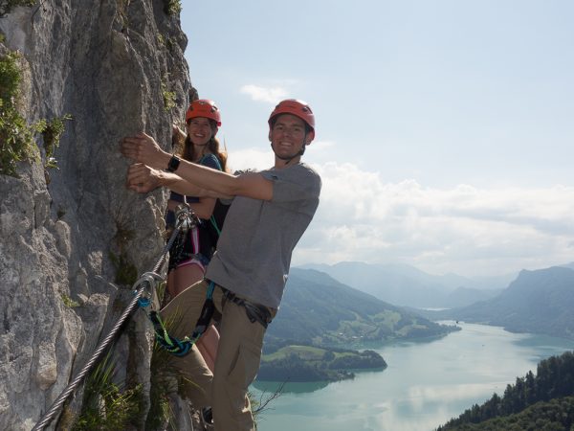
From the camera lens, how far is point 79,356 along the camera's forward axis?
4227 mm

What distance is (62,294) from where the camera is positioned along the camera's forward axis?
4070 mm

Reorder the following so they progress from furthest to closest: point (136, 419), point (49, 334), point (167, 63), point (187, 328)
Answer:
point (167, 63)
point (187, 328)
point (136, 419)
point (49, 334)

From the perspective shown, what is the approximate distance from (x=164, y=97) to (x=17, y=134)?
150 inches

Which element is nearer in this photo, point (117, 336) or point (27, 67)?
point (27, 67)

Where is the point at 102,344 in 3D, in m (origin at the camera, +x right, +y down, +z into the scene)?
(-1.41, 0.98, 3.57)

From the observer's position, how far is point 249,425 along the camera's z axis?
4871 millimetres

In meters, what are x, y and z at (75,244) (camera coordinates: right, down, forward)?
(-2.12, 0.29, 4.66)

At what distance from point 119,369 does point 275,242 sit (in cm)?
209

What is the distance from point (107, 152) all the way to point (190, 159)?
1505 millimetres

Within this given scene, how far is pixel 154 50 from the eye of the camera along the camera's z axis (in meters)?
6.45

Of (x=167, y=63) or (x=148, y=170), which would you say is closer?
(x=148, y=170)

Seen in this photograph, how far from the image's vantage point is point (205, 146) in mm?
6730

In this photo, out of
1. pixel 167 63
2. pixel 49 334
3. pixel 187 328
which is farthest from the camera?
pixel 167 63

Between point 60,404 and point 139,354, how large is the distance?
2.11 metres

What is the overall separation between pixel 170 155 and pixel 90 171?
4.24ft

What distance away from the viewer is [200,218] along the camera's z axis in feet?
21.2

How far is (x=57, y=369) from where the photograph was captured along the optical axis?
12.3 feet

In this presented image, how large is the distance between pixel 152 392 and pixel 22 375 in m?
2.41

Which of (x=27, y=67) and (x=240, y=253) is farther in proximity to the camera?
(x=240, y=253)

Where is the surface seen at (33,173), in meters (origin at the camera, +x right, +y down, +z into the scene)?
(-2.02, -0.33, 3.71)

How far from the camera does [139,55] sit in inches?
233

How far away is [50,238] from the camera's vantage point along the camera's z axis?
4059mm
